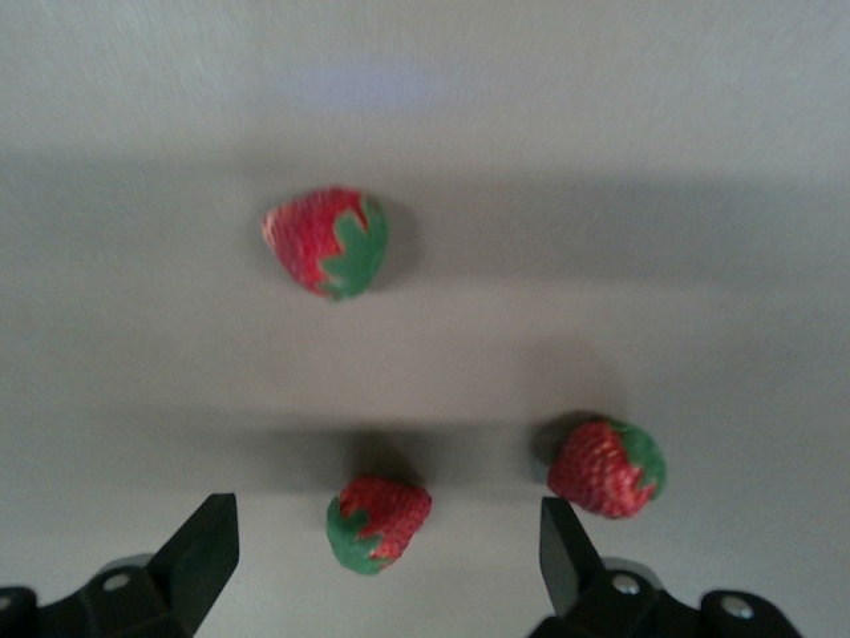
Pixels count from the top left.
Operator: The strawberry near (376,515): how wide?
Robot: 2.8 cm
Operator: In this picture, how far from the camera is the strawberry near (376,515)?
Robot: 17.0 cm
